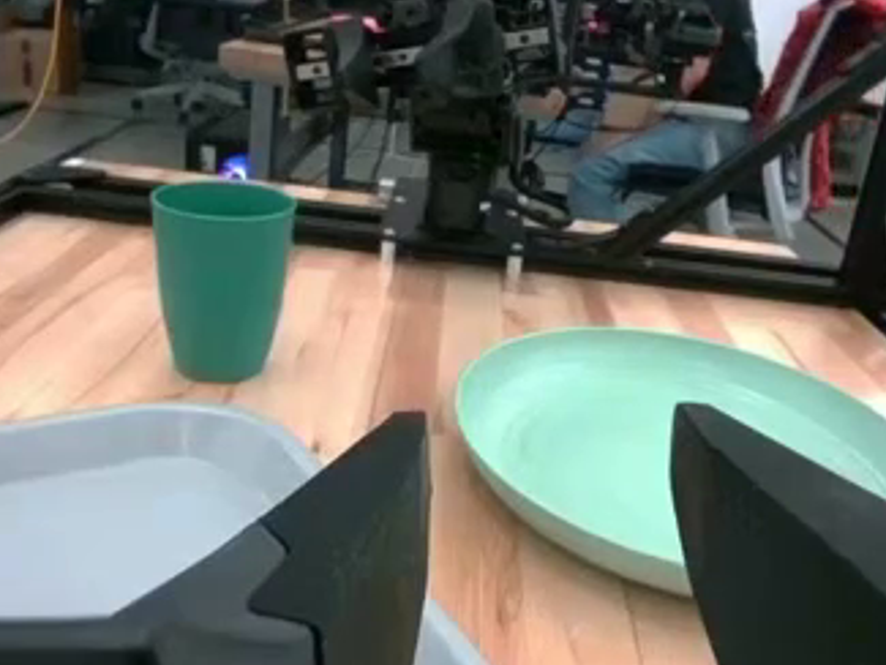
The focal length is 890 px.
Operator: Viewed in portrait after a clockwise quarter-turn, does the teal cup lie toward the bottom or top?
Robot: top
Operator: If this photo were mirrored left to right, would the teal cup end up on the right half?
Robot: yes
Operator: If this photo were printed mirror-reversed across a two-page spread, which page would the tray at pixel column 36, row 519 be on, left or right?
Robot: right
